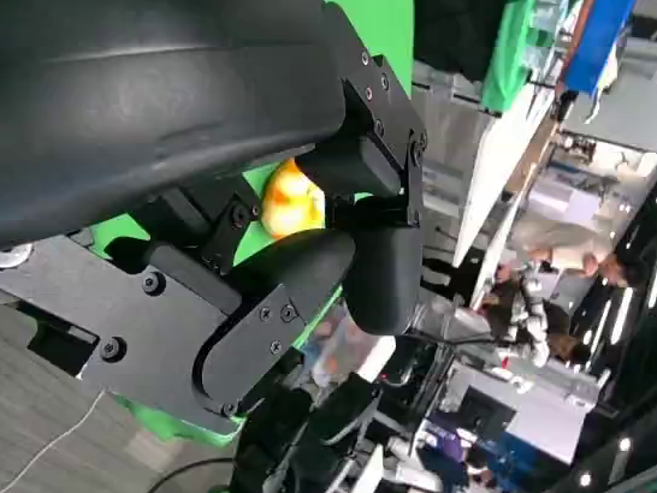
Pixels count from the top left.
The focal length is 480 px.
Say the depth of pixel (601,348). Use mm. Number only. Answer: 5089
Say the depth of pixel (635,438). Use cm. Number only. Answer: 375.5
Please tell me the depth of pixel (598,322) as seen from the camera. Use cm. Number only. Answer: 531.0
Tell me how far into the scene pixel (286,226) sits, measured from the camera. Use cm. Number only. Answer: 53.3
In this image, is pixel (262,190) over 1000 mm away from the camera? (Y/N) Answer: N
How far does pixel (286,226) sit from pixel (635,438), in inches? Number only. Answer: 175.8
